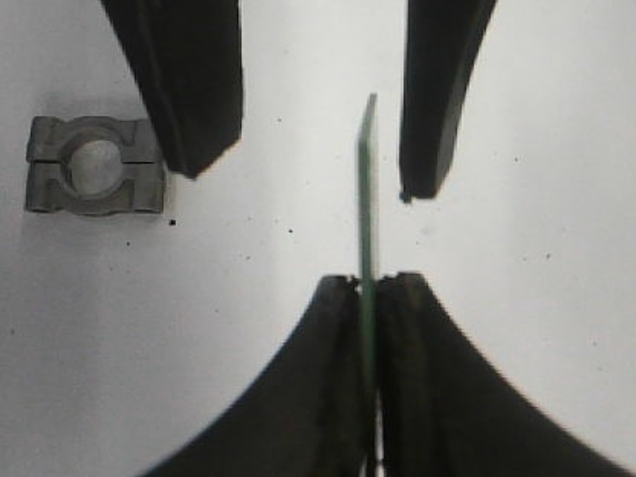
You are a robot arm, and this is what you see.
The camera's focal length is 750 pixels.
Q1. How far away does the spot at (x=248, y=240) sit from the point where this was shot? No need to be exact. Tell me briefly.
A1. Along the camera's viewing axis, the spot at (x=248, y=240) is 12 in out.

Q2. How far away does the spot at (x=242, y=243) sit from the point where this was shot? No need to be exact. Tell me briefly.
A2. Along the camera's viewing axis, the spot at (x=242, y=243) is 12 in out.

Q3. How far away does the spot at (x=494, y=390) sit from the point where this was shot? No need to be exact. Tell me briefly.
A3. Along the camera's viewing axis, the spot at (x=494, y=390) is 3 in out.

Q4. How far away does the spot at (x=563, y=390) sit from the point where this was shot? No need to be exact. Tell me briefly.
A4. Along the camera's viewing axis, the spot at (x=563, y=390) is 12 in out.

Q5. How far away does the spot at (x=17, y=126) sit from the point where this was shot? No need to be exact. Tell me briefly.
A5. Along the camera's viewing axis, the spot at (x=17, y=126) is 13 in out.

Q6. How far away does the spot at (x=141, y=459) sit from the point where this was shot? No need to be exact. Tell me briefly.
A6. Along the camera's viewing axis, the spot at (x=141, y=459) is 12 in out.

